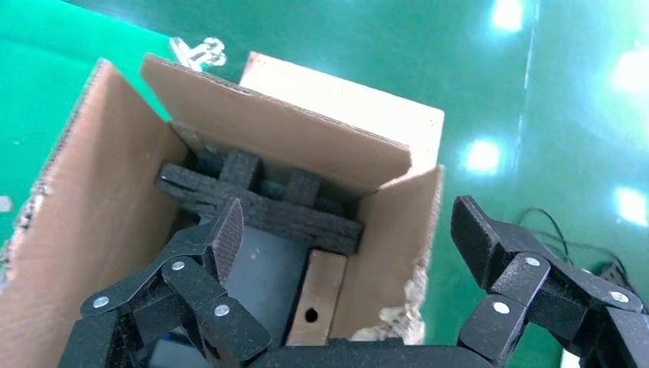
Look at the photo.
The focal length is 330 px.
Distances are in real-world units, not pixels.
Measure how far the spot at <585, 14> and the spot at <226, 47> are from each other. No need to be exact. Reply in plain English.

Approximately 543 millimetres.

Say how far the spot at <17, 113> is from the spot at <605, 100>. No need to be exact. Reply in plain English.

Approximately 798 millimetres.

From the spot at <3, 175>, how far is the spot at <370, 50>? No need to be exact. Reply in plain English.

My estimate is 482 millimetres.

